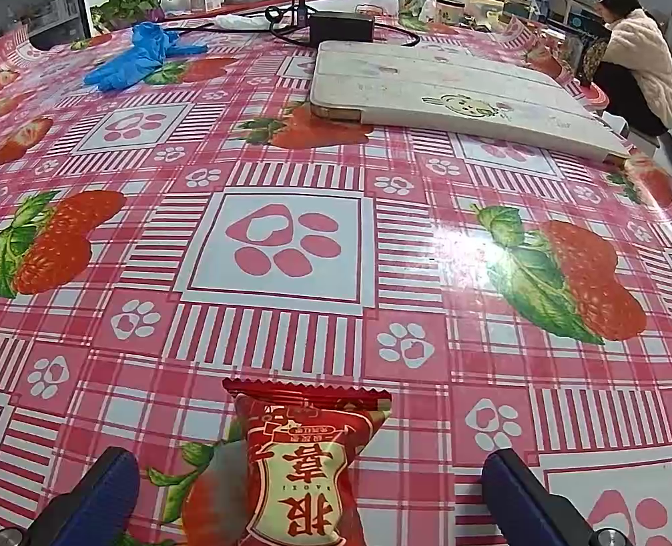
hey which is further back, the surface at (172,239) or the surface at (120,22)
the surface at (120,22)
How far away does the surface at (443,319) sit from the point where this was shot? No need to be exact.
6 inches
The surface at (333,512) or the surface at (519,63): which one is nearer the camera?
the surface at (333,512)
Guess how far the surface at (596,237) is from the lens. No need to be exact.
7 inches
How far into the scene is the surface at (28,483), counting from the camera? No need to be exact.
4 inches
